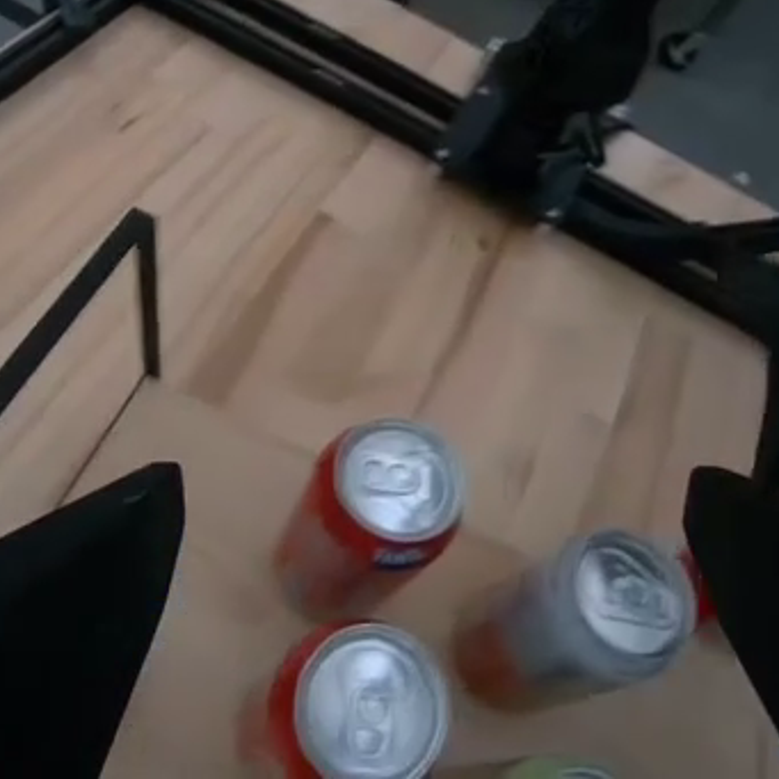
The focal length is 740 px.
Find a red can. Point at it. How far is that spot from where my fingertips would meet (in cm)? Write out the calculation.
Where the fingertips would meet: at (443, 504), depth: about 11.0 cm
Red can: at (378, 515), depth: about 29.1 cm
Ahead = object depth - fingertip depth = 29.1 - 11.0 = 18.1 cm
Right of the fingertips: about -0.9 cm
Down from the fingertips: about 3.6 cm
Straight-line distance = sqrt(ahead^2 + right^2 + down^2) = sqrt(18.1^2 + (-0.9)^2 + 3.6^2) = 18.5 cm
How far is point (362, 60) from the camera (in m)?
0.675
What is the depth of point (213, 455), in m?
0.415
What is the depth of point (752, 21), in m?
2.712
